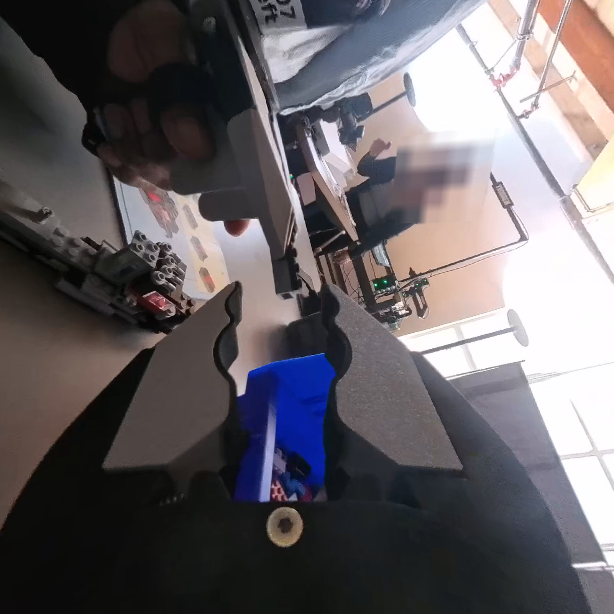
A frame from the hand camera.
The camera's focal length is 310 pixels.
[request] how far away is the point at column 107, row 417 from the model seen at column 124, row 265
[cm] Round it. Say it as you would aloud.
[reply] Twelve centimetres
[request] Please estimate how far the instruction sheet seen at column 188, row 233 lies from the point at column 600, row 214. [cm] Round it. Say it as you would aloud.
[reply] Four hundred thirty-one centimetres
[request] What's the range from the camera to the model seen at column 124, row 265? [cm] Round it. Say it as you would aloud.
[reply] Sixteen centimetres
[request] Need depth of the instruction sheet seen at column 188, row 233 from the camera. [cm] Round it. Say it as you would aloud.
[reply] Twenty-nine centimetres
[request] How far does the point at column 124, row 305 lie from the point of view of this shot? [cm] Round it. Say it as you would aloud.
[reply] Seventeen centimetres
